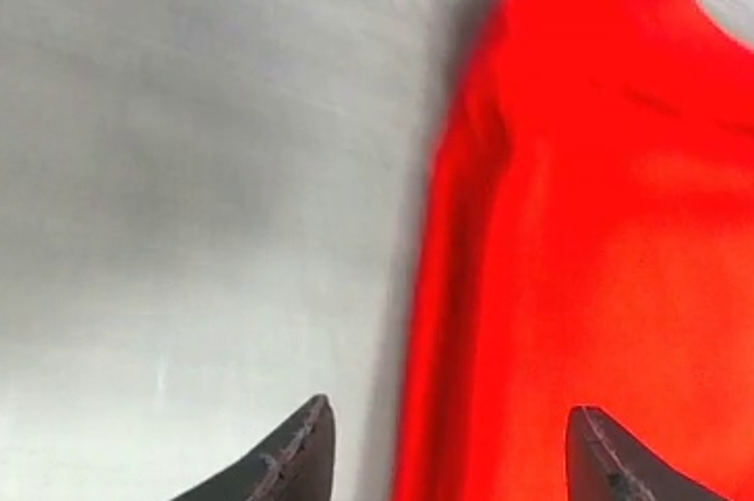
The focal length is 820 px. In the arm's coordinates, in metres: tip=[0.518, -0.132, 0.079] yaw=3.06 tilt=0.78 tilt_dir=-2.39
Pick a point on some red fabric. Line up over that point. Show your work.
Red fabric: at (701, 237)
Going straight down, the gripper lands at: (318, 326)
Offset right in the picture ≈ 0.106 m
Offset up in the picture ≈ 0.014 m
Picture right, in the arm's axes = (cos(yaw), sin(yaw)) = (cos(3.06), sin(3.06)) = (-0.997, 0.082)
Picture up, in the arm's axes = (-sin(yaw), cos(yaw)) = (-0.082, -0.997)
Move = offset right × picture right + offset up × picture up = 0.106 × (-0.997, 0.082) + 0.014 × (-0.082, -0.997) = (-0.107, -0.005) m
Target = tip + move = (0.518, -0.132) + (-0.107, -0.005) = (0.411, -0.137) m
Distance to move = √((-0.107)² + (-0.005)²) = 0.107 m
Lined up to begin with (within 0.02 m)? 0.107 ≥ 0.02, so no
